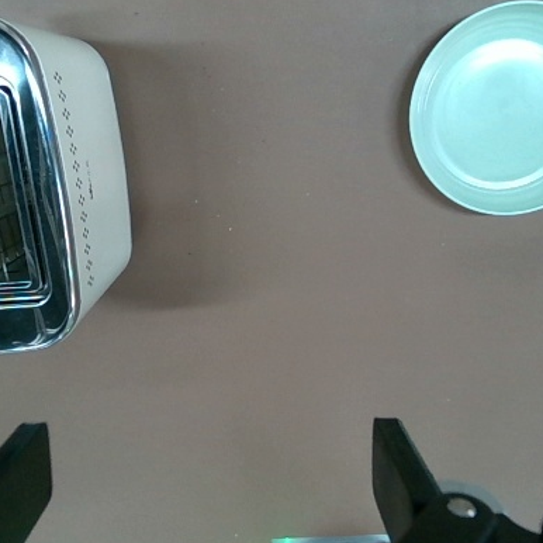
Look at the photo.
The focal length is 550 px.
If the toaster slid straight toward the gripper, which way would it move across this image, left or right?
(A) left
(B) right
B

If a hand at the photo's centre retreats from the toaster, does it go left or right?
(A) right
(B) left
A

